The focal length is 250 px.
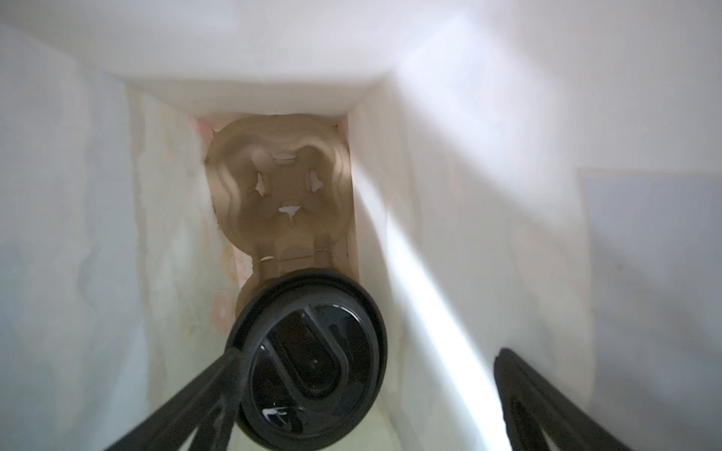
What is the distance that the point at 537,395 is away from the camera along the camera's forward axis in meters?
0.074

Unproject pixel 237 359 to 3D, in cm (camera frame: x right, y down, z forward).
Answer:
(-4.8, 4.7, 9.3)

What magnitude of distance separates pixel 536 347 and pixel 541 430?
2.2cm

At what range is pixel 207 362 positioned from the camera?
6.86 inches

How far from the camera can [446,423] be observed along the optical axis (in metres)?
0.137

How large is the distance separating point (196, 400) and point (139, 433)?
13 mm

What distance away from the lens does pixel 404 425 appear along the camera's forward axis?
7.10 inches

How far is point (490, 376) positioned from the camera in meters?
0.105

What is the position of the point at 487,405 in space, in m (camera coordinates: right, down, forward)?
(0.052, 0.074, 0.109)

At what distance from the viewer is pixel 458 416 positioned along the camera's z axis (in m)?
0.128

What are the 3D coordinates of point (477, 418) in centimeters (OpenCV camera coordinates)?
(5.1, 8.5, 11.6)

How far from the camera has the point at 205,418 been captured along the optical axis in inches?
3.13

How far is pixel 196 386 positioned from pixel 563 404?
104 mm

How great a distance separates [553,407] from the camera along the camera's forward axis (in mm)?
69

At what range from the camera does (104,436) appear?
10.7cm
